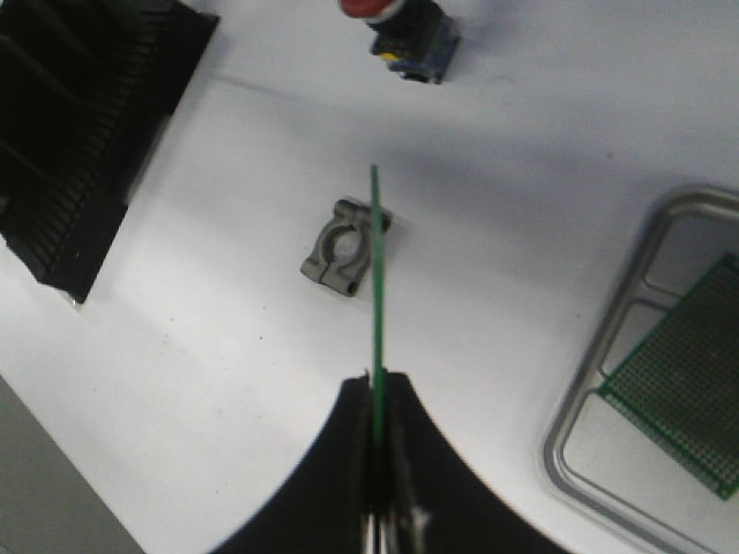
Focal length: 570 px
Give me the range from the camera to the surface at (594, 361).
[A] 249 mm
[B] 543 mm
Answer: [A] 249 mm
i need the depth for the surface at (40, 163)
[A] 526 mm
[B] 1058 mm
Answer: [A] 526 mm
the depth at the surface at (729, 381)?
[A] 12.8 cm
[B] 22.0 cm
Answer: [B] 22.0 cm
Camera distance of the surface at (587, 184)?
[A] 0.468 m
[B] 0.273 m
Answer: [B] 0.273 m
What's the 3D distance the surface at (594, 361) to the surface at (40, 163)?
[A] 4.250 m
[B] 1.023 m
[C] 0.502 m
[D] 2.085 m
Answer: [C] 0.502 m
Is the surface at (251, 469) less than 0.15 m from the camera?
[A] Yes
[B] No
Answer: [B] No
